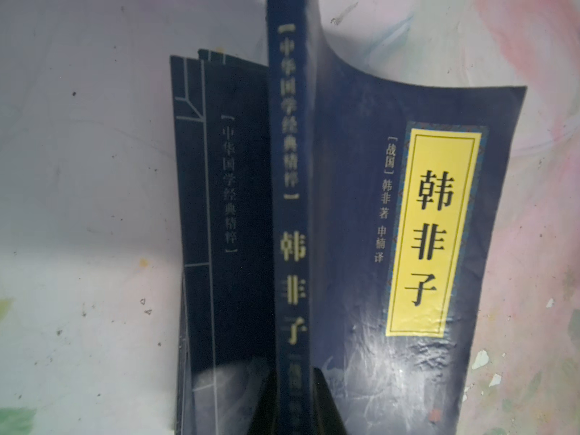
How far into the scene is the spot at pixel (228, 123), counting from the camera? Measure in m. 0.094m
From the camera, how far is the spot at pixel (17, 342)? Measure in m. 0.121m
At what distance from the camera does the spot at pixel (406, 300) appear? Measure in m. 0.112m
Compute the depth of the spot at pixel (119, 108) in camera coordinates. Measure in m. 0.126m
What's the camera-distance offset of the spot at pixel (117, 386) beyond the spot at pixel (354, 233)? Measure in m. 0.027m
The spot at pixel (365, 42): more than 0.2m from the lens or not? nope
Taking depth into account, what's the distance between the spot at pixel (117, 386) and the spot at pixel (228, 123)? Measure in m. 0.150m
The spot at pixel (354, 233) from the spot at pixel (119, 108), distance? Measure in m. 0.128m
